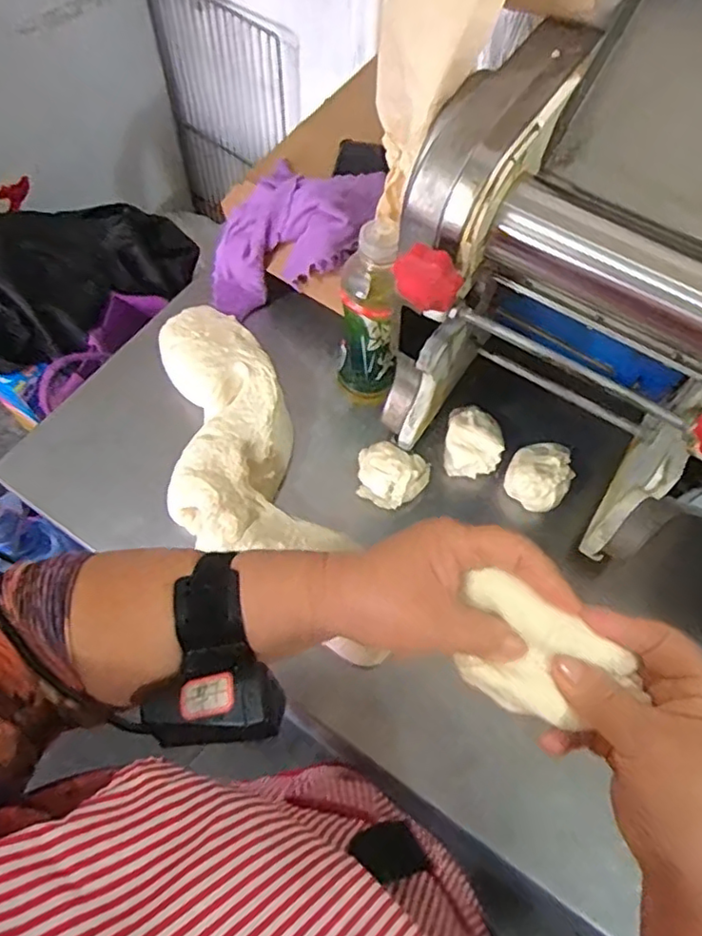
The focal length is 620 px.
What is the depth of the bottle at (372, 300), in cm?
62.2
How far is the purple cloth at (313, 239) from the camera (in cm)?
74.5
